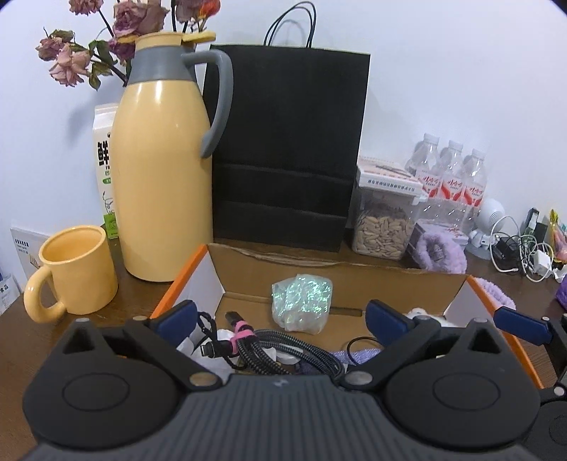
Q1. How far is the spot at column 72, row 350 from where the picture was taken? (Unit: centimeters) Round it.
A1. 6 centimeters

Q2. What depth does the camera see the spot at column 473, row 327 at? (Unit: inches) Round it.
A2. 3 inches

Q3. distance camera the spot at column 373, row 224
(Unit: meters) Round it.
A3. 0.42 meters

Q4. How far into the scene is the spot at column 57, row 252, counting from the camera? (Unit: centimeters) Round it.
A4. 25 centimeters

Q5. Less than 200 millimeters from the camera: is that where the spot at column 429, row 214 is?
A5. No

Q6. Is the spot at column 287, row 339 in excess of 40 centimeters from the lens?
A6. No

